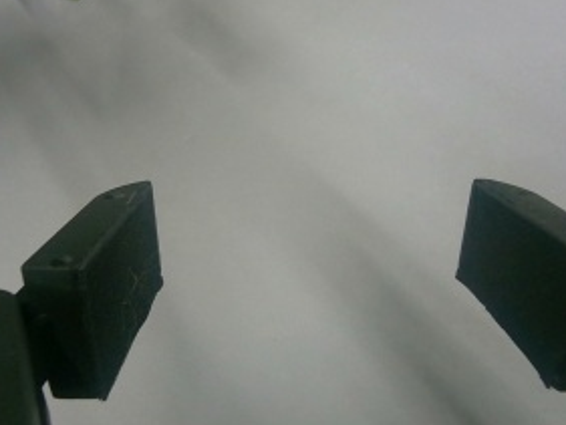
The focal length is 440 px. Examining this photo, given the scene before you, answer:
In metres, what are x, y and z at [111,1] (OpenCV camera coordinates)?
(-0.111, -0.137, 0.282)

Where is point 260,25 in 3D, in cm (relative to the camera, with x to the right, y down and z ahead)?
(-1.2, -10.0, 23.3)

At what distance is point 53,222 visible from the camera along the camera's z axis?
208 millimetres

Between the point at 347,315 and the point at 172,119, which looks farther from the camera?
the point at 172,119

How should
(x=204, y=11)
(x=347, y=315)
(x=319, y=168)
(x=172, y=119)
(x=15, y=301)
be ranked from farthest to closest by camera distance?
(x=204, y=11), (x=172, y=119), (x=319, y=168), (x=347, y=315), (x=15, y=301)

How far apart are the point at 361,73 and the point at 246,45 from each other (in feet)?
0.218

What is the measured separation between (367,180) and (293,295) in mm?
54

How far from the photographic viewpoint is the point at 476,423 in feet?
0.414

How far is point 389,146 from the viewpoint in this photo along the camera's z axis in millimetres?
178

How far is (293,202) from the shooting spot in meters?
0.178

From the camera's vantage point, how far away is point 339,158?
0.182 metres

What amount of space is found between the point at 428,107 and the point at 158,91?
0.137 m

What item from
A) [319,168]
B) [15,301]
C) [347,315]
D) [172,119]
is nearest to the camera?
[15,301]

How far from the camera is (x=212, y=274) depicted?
6.78 inches

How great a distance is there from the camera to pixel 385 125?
18.3 centimetres

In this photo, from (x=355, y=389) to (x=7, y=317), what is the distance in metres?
0.107

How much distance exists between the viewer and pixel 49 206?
214mm

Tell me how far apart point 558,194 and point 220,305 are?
0.415ft

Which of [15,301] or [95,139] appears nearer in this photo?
[15,301]

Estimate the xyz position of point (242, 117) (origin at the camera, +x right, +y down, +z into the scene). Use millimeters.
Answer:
(-19, -44, 206)

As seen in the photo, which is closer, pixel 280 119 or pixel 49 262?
pixel 49 262

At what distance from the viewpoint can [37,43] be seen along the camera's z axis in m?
0.284

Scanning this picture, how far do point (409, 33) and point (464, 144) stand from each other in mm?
67
